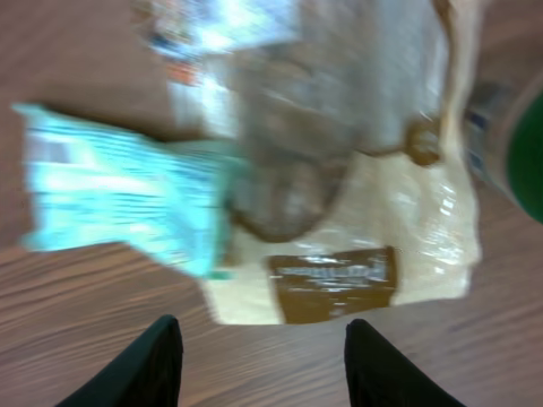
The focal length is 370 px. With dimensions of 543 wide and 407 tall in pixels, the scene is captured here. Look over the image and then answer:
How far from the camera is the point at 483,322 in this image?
0.232 meters

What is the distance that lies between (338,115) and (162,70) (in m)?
0.092

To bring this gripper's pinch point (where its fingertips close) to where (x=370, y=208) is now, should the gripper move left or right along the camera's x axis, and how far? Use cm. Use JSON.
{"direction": "right", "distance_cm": 5.2}

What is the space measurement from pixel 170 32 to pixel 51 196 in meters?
0.105

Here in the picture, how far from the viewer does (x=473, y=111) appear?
154mm

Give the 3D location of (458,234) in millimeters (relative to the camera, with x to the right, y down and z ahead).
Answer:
(97, 16, 190)

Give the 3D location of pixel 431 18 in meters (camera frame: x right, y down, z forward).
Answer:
(0.074, -0.085, 0.168)

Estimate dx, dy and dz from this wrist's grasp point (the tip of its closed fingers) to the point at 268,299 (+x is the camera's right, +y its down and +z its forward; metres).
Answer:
(-0.002, 0.024, 0.130)

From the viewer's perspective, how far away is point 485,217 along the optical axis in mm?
204

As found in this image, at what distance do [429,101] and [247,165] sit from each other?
97mm

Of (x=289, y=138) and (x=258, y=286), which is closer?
(x=289, y=138)

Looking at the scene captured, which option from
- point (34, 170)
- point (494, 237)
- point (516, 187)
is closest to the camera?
point (516, 187)

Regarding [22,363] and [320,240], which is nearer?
[320,240]

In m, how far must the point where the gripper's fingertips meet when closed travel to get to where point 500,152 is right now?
0.106

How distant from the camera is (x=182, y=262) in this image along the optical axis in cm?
18.8

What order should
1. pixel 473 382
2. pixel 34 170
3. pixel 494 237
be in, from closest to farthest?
pixel 34 170 → pixel 494 237 → pixel 473 382

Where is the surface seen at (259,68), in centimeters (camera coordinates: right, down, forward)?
(-0.6, -6.7, 18.1)

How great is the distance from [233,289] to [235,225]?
4.6 centimetres

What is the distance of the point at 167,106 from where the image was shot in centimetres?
19.1

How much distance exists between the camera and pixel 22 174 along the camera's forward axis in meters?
0.211

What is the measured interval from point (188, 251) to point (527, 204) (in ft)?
0.470

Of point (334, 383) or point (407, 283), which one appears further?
point (334, 383)

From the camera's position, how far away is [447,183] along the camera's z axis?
176mm

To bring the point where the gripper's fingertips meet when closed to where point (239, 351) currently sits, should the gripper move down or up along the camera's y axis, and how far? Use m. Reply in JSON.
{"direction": "down", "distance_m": 0.068}

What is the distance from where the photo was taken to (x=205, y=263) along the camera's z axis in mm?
181

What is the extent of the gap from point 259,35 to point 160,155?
2.92 inches

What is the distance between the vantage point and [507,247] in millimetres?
210
